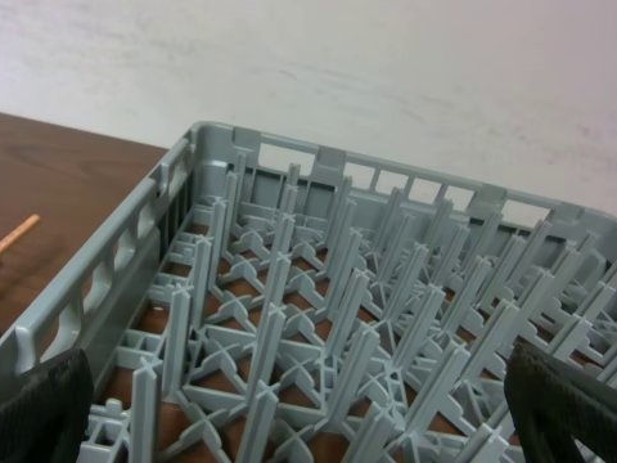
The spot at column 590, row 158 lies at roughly 60.3cm from the camera.
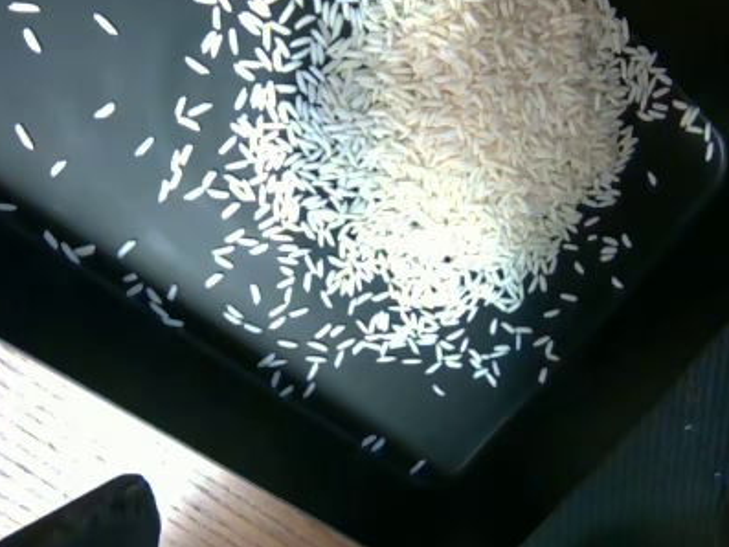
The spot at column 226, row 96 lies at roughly 18.1cm from the camera.
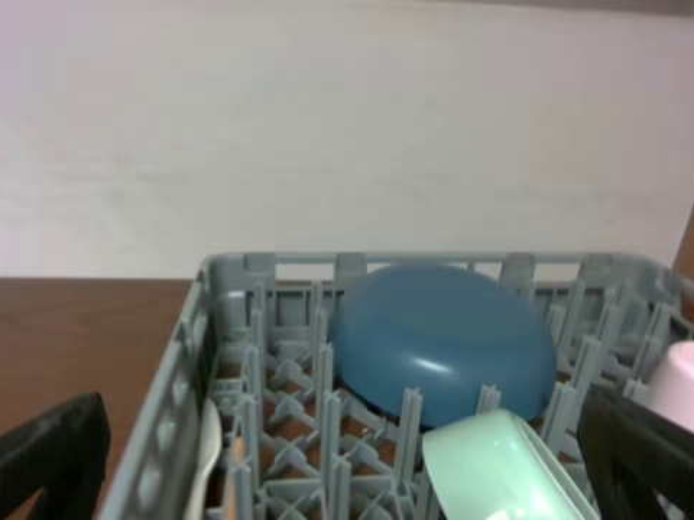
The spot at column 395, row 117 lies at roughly 58.2cm from the camera.
